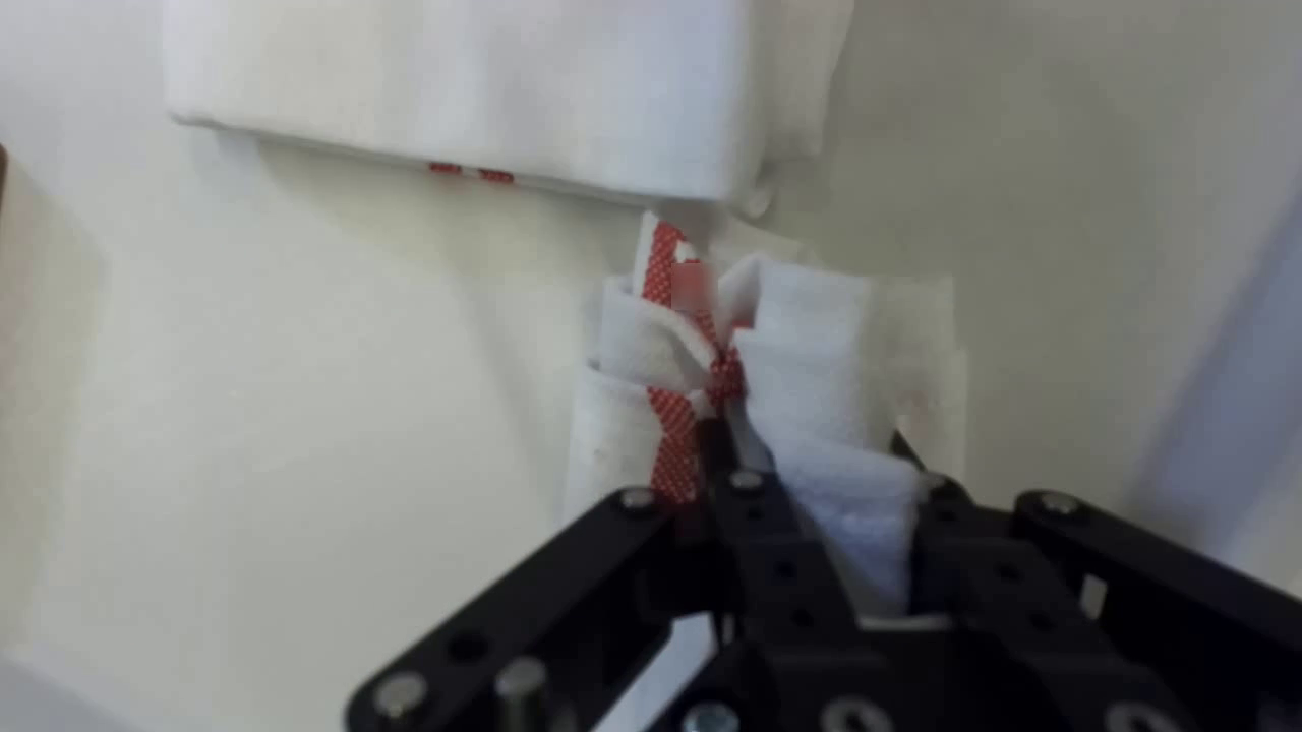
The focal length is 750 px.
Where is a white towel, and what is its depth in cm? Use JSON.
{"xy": [635, 98], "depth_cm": 16.0}
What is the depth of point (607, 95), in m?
0.163
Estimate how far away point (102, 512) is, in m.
0.245
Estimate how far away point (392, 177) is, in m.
0.202
